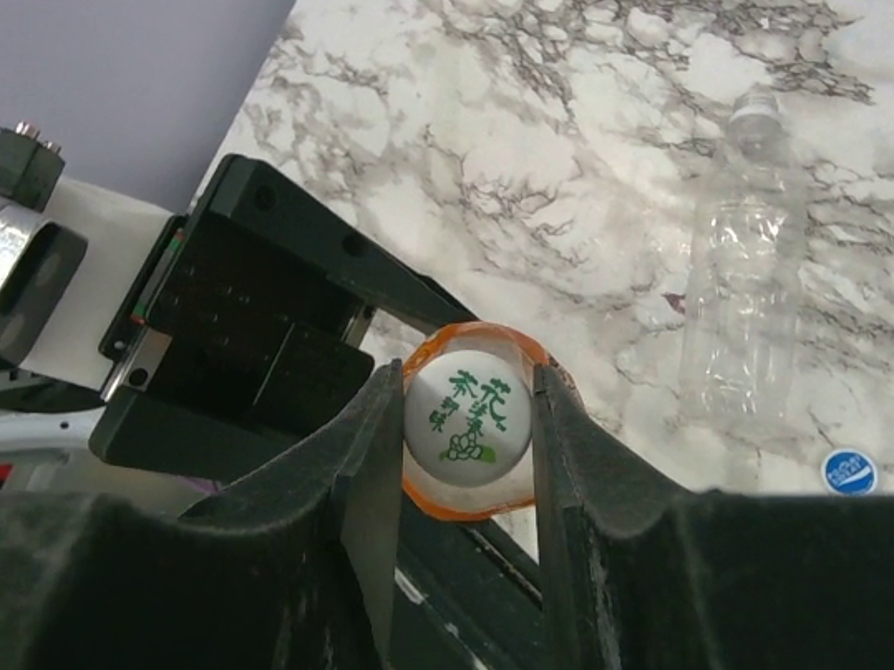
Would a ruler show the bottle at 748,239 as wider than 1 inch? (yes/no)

yes

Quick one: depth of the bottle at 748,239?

I'd estimate 16.7 inches.

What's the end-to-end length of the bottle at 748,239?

Around 8.5 inches, longest side.

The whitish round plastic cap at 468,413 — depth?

5.4 inches, roughly.

